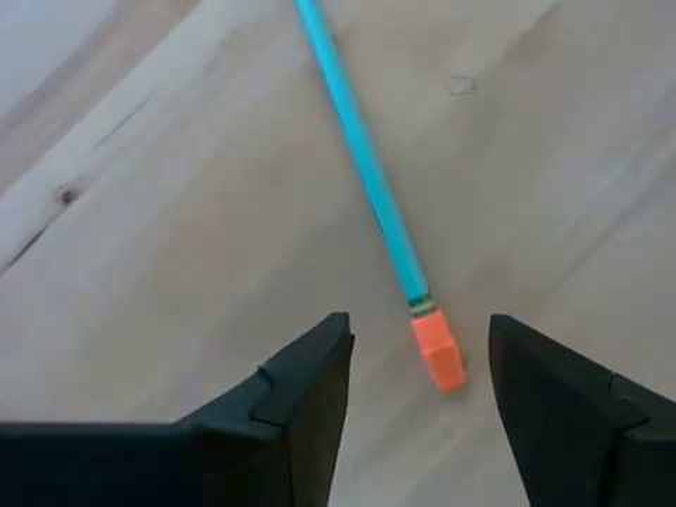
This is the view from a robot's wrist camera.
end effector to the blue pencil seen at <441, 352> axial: 1 in.
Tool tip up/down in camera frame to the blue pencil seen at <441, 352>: Down.
